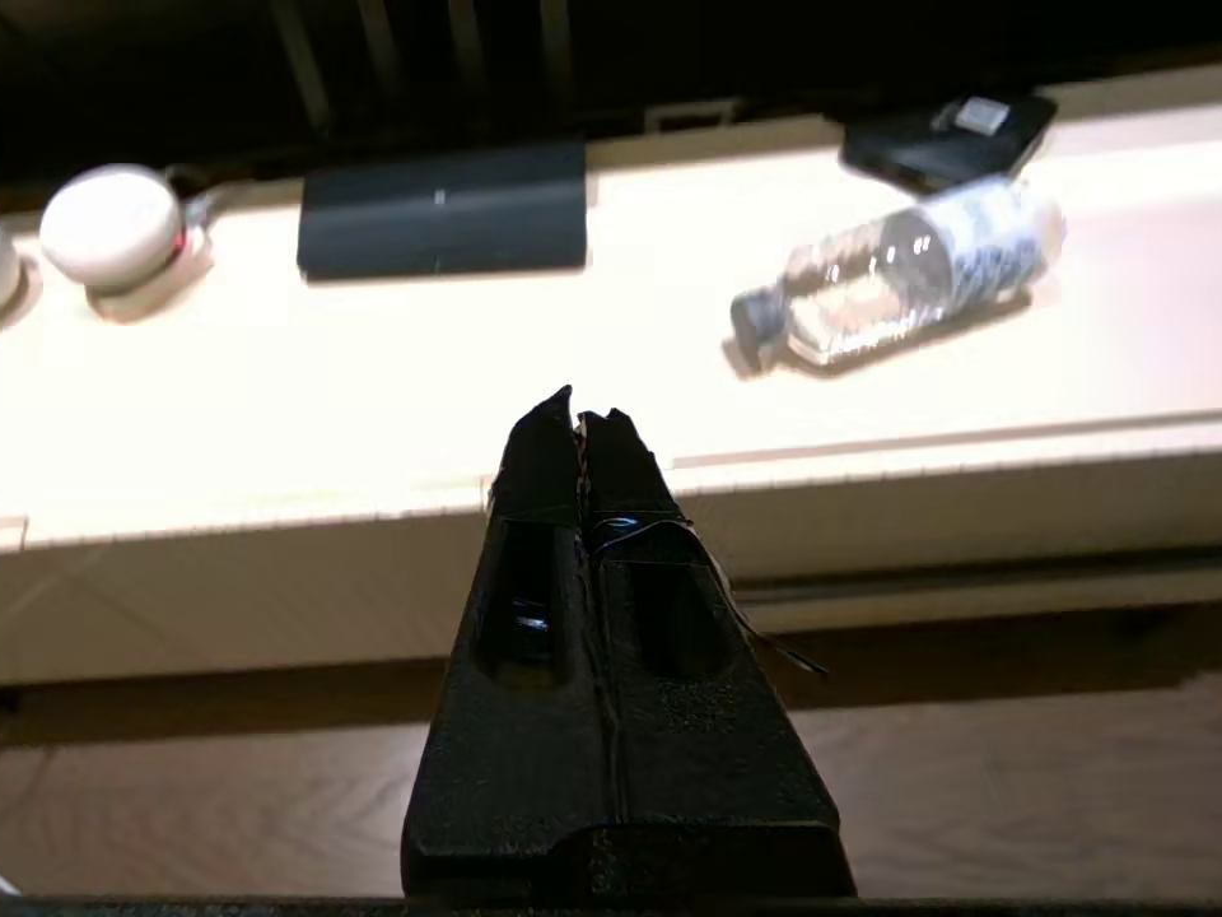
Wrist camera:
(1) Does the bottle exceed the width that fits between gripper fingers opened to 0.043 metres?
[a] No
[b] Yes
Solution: b
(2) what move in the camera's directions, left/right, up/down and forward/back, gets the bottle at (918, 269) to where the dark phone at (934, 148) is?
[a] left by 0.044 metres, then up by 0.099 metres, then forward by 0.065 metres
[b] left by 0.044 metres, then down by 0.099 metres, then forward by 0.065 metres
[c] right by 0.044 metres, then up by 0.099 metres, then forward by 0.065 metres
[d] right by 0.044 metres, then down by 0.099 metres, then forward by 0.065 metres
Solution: c
